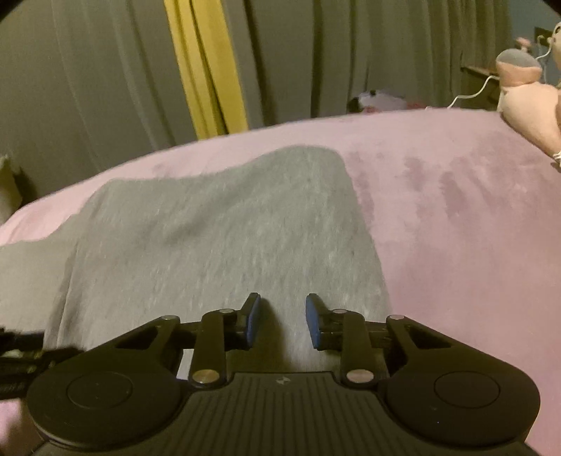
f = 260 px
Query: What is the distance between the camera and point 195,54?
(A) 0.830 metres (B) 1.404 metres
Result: A
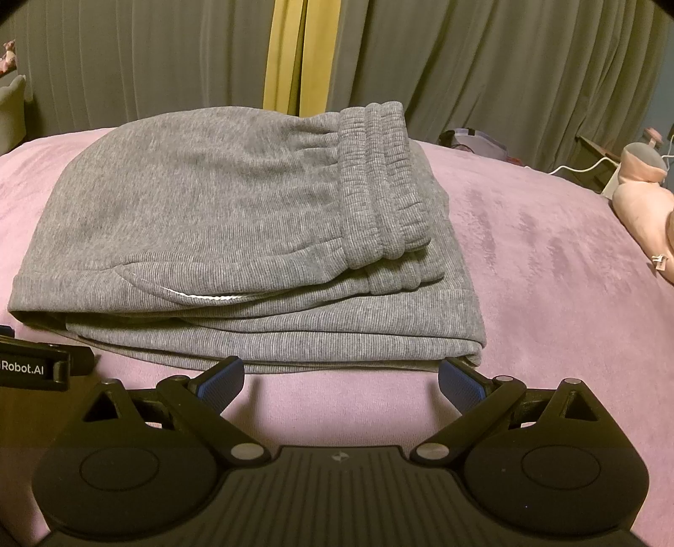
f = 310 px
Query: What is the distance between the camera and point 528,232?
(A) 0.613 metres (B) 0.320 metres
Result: B
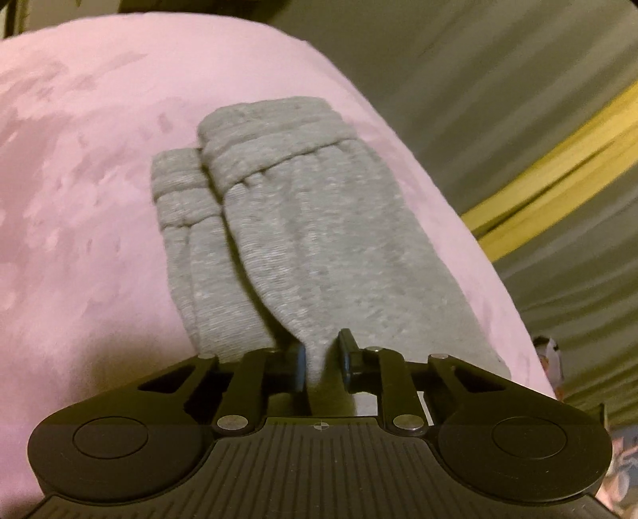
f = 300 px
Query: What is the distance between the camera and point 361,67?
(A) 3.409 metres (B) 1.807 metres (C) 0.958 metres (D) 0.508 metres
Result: C
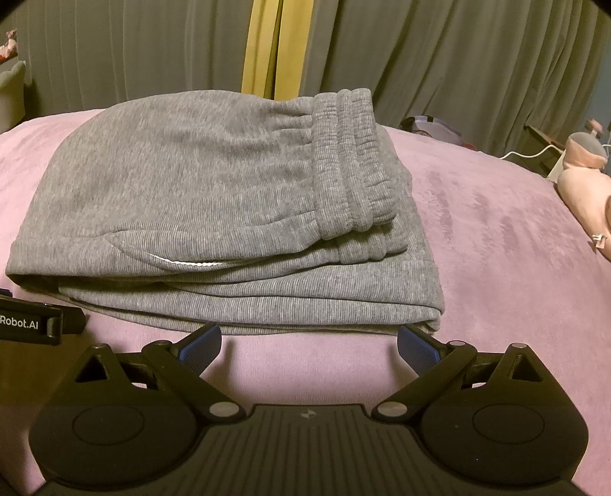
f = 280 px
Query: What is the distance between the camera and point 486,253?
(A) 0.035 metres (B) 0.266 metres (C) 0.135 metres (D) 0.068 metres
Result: B
